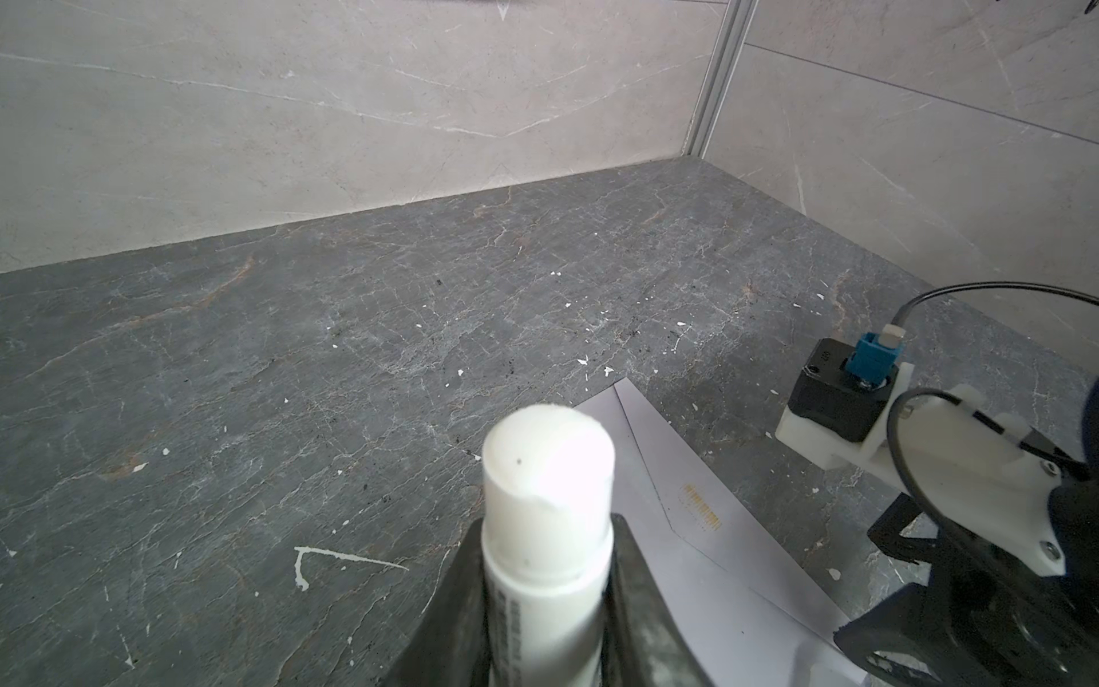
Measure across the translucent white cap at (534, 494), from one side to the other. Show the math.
Real size ≈ 2.0 cm
Opposite edges: (485, 494), (611, 494)
Size in pixels = 611 − 485 = 126 px
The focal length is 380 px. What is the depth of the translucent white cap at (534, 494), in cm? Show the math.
Depth = focal length × real size / size in pixels = 380 × 2.0 / 126 = 6.0 cm
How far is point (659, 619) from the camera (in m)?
0.068
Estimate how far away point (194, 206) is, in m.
0.430
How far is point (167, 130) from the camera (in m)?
0.385
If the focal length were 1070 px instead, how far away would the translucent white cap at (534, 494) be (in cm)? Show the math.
Depth = focal length × real size / size in pixels = 1070 × 2.0 / 126 = 17.0 cm
